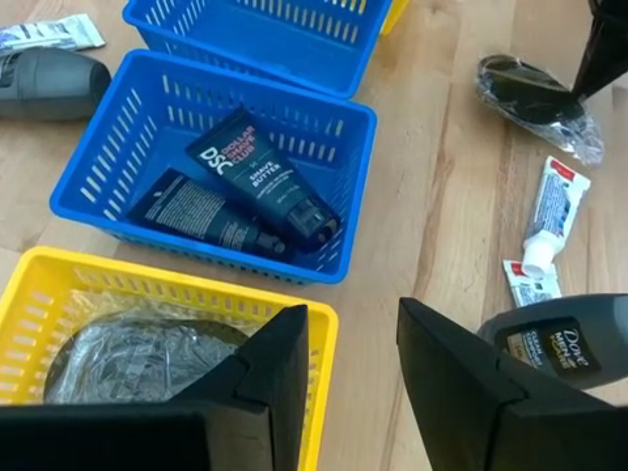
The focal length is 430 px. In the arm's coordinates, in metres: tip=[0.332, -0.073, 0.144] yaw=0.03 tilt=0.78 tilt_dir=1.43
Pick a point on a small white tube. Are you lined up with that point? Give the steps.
Small white tube: pixel (20, 37)
Going straight down, the gripper lands at: (286, 377)
Offset right in the image ≈ -0.192 m
Offset up in the image ≈ 0.221 m
Image right, in the arm's axes = (cos(yaw), sin(yaw)) = (cos(0.03), sin(0.03)) = (1.000, 0.030)
Image up, in the arm's axes = (-sin(yaw), cos(yaw)) = (-0.030, 1.000)
Move = offset right × image right + offset up × image up = -0.192 × (1.000, 0.030) + 0.221 × (-0.030, 1.000) = (-0.199, 0.215) m
New position = tip + move = (0.332, -0.073) + (-0.199, 0.215) = (0.133, 0.142) m
Length of the move = √((-0.199)² + 0.215²) = 0.293 m
Lined up (within 0.02 m)? 0.293 ≥ 0.02, so no
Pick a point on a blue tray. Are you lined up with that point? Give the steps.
Blue tray: pixel (98, 183)
Going straight down, the gripper lands at: (286, 377)
Offset right in the image ≈ -0.111 m
Offset up in the image ≈ 0.097 m
Image right, in the arm's axes = (cos(yaw), sin(yaw)) = (cos(0.03), sin(0.03)) = (1.000, 0.030)
Image up, in the arm's axes = (-sin(yaw), cos(yaw)) = (-0.030, 1.000)
Move = offset right × image right + offset up × image up = -0.111 × (1.000, 0.030) + 0.097 × (-0.030, 1.000) = (-0.114, 0.094) m
New position = tip + move = (0.332, -0.073) + (-0.114, 0.094) = (0.218, 0.021) m
Length of the move = √((-0.114)² + 0.094²) = 0.148 m
Lined up (within 0.02 m)? 0.148 ≥ 0.02, so no
